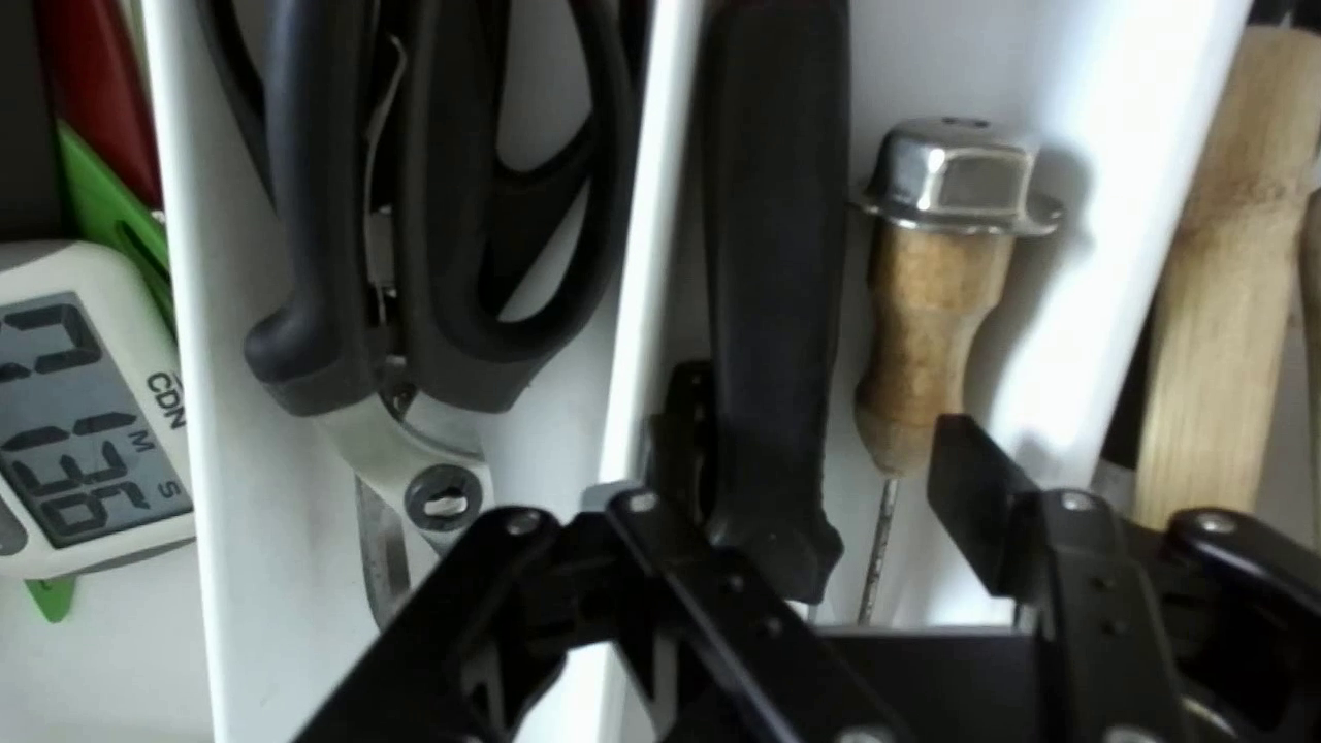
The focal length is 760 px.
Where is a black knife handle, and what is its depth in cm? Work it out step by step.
Location: (779, 258)
Opposite edges: (709, 302), (840, 302)
Span in pixels = 840 - 709 = 131 px
Actual span: about 2.7 cm
Distance = focal length * actual span / span in pixels = 760 * 2.7 / 131 = 15.7 cm
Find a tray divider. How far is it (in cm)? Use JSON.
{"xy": [649, 227], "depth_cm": 14.8}
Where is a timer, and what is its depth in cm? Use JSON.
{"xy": [88, 402], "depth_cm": 18.0}
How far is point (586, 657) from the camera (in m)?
0.187
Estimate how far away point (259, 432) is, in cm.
17.3
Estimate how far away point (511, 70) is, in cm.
16.8
